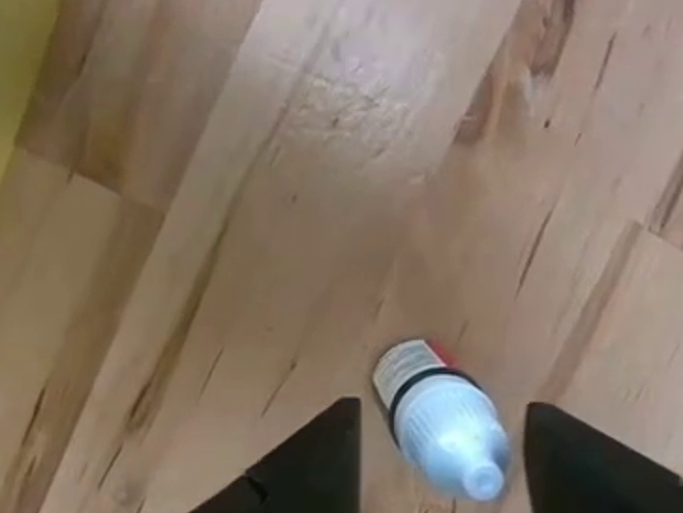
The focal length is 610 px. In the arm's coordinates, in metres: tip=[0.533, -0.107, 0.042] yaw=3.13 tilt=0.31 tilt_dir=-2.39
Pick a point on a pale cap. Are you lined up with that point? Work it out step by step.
Pale cap: pixel (440, 435)
Where the gripper would land: (454, 432)
Gap right in the image ≈ -0.006 m
Gap up in the image ≈ 0.004 m
Image right, in the arm's axes = (cos(yaw), sin(yaw)) = (cos(3.13), sin(3.13)) = (-1.000, 0.012)
Image up, in the arm's axes = (-sin(yaw), cos(yaw)) = (-0.012, -1.000)
Move = gap right * image right + gap up * image up = -0.006 * (-1.000, 0.012) + 0.004 * (-0.012, -1.000) = (0.006, -0.004) m
Goal = tip + move = (0.533, -0.107) + (0.006, -0.004) = (0.539, -0.111) m
Distance to move = sqrt(0.006^2 + (-0.004)^2) = 0.007 m
Lined up (within 0.02 m)? 0.007 < 0.02, so yes
